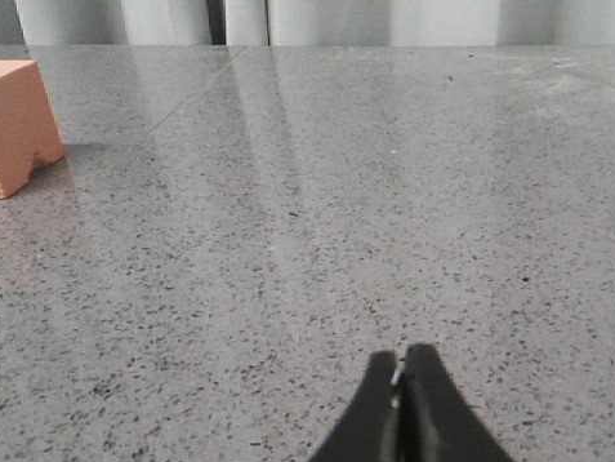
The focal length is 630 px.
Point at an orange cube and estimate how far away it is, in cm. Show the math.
Location: (19, 124)
Edge pixels: (29, 60), (29, 181)
Apparent size = 181 − 60 = 121 px
Actual size ≈ 6.9 cm
Depth = focal length × actual size / apparent size = 630 × 6.9 / 121 = 35.9 cm
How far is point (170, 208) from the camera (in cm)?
33.7
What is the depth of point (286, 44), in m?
0.647
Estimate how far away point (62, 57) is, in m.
0.612
